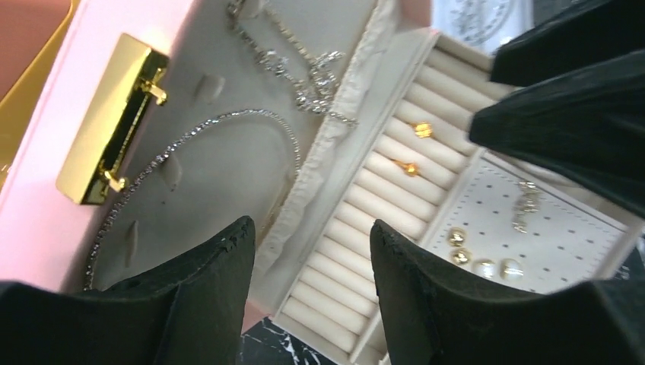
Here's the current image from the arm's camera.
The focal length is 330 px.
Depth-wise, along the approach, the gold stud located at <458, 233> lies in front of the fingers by 3.1 centimeters.
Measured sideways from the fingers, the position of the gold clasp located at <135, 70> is 3.0 centimeters to the left.
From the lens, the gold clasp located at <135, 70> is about 5.9 centimeters away.
